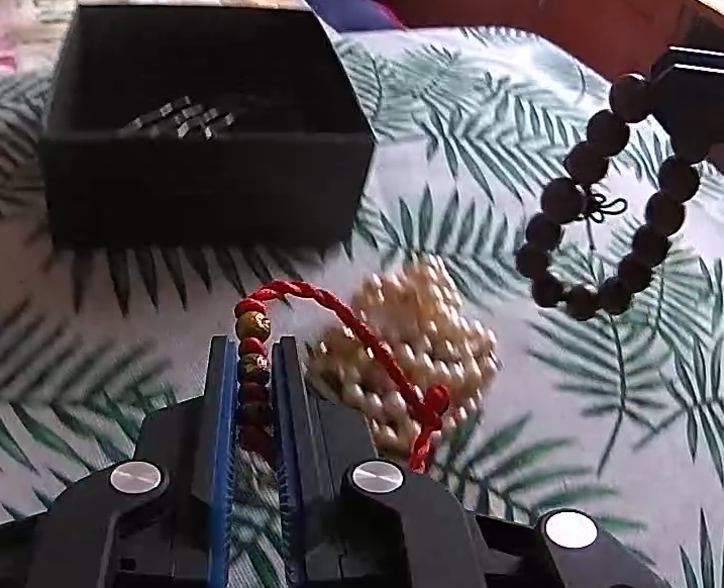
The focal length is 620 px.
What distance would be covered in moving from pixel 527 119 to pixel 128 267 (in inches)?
10.89

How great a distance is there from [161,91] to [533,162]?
21.8cm

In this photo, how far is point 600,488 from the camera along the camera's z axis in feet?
0.70

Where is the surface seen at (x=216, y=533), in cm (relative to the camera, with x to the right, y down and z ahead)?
(-1.8, 3.2, 7.6)

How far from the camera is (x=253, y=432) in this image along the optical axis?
0.11m

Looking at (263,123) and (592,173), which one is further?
(263,123)

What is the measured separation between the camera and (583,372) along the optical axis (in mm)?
251

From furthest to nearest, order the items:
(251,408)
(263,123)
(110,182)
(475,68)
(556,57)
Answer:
(556,57), (475,68), (263,123), (110,182), (251,408)

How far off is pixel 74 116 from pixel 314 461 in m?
0.23

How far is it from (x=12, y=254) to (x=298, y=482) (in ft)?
0.64

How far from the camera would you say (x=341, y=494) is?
84 millimetres

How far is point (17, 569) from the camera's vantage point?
64 mm

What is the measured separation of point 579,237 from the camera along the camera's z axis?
1.026 feet

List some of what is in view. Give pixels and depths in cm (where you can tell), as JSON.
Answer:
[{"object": "red cord bracelet", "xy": [383, 359]}, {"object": "black open box", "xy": [206, 152], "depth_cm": 21.5}]

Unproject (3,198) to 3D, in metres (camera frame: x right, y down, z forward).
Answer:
(-0.160, -0.040, 0.243)

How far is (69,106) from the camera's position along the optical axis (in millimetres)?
246

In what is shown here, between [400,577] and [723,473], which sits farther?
[723,473]

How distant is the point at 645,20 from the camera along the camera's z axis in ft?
3.93
